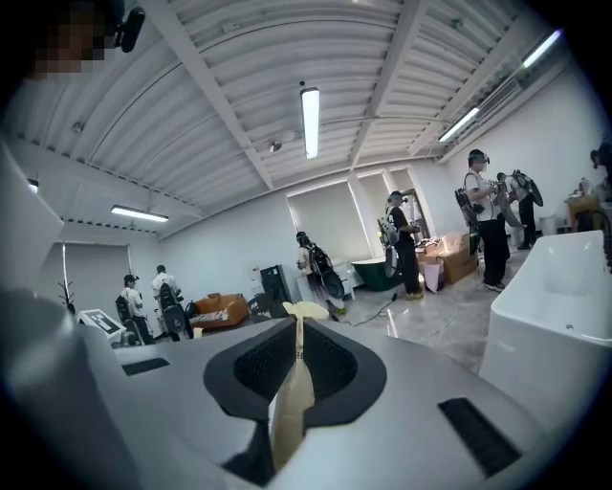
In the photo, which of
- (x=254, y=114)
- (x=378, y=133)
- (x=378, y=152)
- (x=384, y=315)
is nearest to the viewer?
(x=254, y=114)

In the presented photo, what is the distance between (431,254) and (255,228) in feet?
11.888

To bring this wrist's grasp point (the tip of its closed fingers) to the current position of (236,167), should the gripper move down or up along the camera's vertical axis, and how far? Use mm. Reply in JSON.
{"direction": "up", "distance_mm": 1426}

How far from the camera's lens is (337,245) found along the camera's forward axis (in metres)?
3.229

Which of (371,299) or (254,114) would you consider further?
(371,299)

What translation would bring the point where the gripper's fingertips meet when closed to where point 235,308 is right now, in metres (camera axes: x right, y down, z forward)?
(-1.413, 1.280, 2.629)

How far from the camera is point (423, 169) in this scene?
2.993m

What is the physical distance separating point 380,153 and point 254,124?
9.611ft

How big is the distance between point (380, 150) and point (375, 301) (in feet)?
10.734

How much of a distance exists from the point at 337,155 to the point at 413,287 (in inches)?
112.49

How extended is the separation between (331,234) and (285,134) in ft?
7.271

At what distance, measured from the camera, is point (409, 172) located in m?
3.124

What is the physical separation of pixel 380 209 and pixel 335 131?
6.780 feet

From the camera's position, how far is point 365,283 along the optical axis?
9.018 feet

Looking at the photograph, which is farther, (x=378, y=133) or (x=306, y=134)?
(x=378, y=133)

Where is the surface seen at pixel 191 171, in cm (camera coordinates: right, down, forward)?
(-182.2, -120.0, 186.3)

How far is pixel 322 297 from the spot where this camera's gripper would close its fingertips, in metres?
2.272

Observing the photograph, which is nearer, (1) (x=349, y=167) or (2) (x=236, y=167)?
(2) (x=236, y=167)

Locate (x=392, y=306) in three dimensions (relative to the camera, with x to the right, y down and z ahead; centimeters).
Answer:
(131.9, 91.0, 184.6)

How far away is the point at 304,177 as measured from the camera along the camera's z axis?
9.977ft

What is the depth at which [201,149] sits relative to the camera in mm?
1554

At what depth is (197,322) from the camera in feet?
8.210

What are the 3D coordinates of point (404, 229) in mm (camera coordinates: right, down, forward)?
(1366, -218, 1725)

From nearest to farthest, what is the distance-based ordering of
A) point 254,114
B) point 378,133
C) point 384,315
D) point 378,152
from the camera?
point 254,114, point 384,315, point 378,133, point 378,152

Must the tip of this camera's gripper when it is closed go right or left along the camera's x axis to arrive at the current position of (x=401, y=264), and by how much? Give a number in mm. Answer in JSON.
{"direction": "right", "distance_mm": 1455}

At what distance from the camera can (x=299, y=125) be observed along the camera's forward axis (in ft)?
5.723

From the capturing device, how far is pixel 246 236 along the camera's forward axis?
10.586 feet
